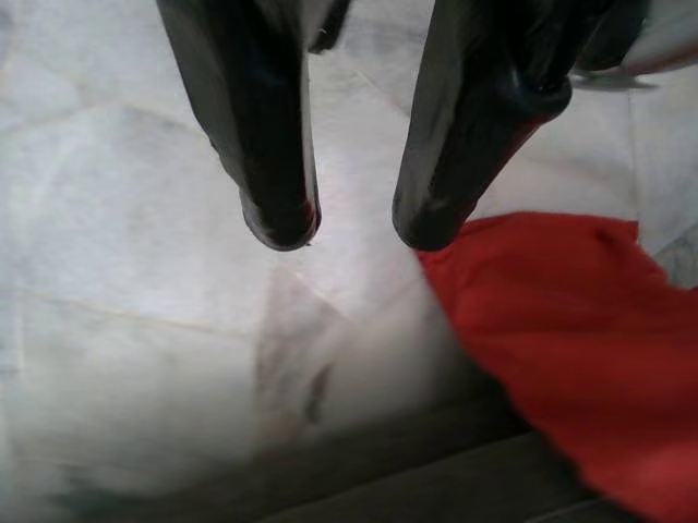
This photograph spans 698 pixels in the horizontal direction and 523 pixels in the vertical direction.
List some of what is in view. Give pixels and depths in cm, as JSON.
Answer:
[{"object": "red pillow", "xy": [568, 338], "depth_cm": 40.3}]

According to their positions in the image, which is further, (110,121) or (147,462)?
(147,462)

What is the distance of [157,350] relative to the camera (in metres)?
0.621

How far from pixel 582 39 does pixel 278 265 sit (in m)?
0.598

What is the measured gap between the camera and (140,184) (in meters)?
0.581

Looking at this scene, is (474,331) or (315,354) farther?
(315,354)

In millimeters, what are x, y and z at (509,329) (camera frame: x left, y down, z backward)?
(-173, 76, -478)

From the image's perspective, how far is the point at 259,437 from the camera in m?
0.701

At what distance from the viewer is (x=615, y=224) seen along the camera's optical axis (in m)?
0.736

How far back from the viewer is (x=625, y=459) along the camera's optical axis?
1.021 feet

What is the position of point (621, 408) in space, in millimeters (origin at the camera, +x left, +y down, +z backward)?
(-209, 115, -338)

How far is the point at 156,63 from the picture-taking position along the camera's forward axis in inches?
22.22

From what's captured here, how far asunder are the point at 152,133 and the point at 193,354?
0.316 m

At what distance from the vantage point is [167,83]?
570 millimetres

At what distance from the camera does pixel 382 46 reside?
2.026 feet

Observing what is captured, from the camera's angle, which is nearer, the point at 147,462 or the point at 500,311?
the point at 500,311

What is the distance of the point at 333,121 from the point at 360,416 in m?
0.481

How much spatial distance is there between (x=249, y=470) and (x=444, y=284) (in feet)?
1.478
